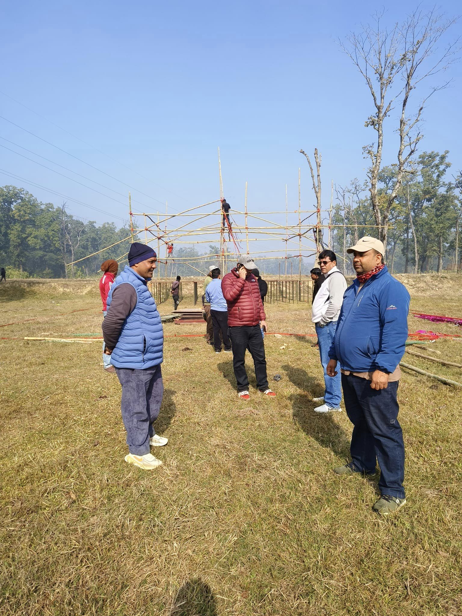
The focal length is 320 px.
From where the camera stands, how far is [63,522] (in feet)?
7.95

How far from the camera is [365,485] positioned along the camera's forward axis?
109 inches

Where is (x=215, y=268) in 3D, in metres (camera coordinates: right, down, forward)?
(-0.37, -0.96, 7.87)

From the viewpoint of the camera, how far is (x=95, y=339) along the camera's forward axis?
8.62 meters

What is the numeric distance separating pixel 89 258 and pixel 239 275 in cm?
6993

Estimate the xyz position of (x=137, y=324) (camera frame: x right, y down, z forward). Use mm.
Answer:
(-844, 150, 2904)

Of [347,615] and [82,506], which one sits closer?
[347,615]

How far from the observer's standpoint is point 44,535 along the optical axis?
7.52ft

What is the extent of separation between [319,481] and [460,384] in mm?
3463

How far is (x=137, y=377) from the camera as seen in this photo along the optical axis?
2.96 m

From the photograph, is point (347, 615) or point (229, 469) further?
point (229, 469)

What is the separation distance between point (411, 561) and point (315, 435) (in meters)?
1.68

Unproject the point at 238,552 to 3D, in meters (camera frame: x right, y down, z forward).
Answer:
(0.05, 1.63, 2.15)

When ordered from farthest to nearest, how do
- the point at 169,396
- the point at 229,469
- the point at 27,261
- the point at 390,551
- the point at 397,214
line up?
the point at 27,261 > the point at 397,214 > the point at 169,396 > the point at 229,469 > the point at 390,551

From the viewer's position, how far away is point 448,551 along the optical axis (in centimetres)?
212

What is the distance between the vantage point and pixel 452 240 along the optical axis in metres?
48.9

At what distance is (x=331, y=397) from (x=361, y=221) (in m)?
59.3

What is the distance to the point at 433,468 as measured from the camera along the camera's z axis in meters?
3.00

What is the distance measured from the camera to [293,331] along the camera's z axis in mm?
9992

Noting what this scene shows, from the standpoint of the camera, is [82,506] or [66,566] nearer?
[66,566]

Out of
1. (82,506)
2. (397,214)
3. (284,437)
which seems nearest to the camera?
(82,506)

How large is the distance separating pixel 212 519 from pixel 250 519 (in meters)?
0.29

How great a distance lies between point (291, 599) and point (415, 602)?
69 cm
